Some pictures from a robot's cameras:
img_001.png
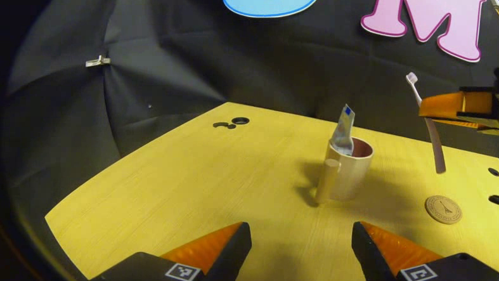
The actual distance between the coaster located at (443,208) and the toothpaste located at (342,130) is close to 27.4 centimetres.
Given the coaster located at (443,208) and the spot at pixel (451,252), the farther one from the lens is the coaster located at (443,208).
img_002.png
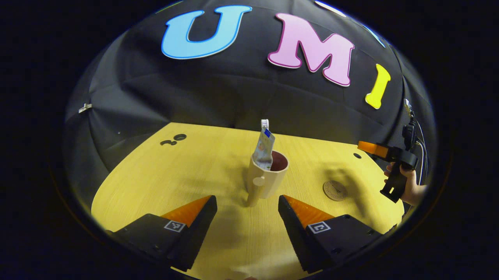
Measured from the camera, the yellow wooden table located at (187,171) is 29.0 centimetres away.
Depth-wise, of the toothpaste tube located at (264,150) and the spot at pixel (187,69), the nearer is the toothpaste tube located at (264,150).
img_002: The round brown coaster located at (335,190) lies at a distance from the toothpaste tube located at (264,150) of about 26.9 centimetres.
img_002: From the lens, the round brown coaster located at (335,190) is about 26.9 centimetres away.
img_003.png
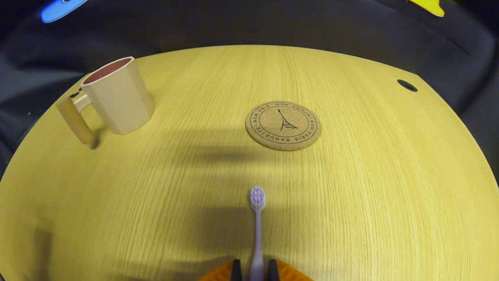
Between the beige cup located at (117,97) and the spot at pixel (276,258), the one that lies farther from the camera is the beige cup located at (117,97).
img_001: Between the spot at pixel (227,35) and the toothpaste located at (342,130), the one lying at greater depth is the spot at pixel (227,35).
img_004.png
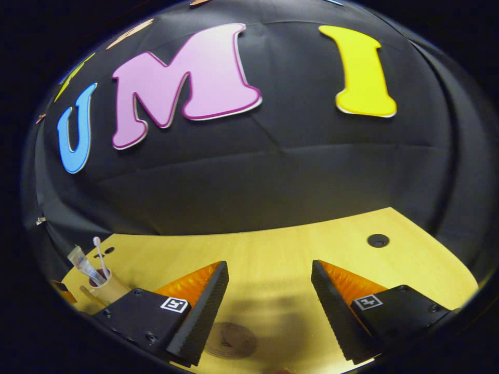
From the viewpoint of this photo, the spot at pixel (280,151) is 32.1 centimetres away.
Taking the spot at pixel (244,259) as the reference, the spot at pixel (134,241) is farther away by 10.6 centimetres.
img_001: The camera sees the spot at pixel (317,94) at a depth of 54.9 centimetres.
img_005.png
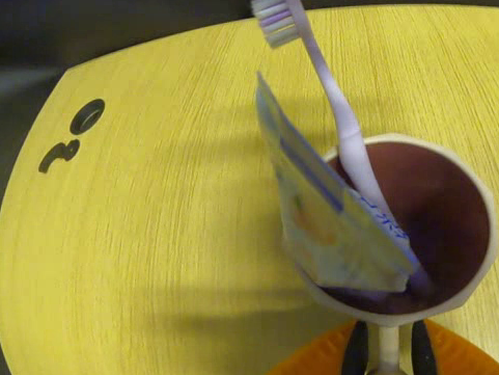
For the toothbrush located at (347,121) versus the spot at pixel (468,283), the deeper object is the toothbrush located at (347,121).
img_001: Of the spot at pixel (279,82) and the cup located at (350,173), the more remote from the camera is the spot at pixel (279,82).
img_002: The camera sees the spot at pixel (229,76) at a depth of 36.3 centimetres.
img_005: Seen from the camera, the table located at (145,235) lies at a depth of 25.2 centimetres.
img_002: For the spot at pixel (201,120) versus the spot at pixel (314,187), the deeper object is the spot at pixel (201,120).
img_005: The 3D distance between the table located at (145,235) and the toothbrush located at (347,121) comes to 19.6 centimetres.
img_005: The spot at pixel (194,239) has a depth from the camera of 23.5 centimetres.
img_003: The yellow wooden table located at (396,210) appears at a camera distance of 16.0 centimetres.
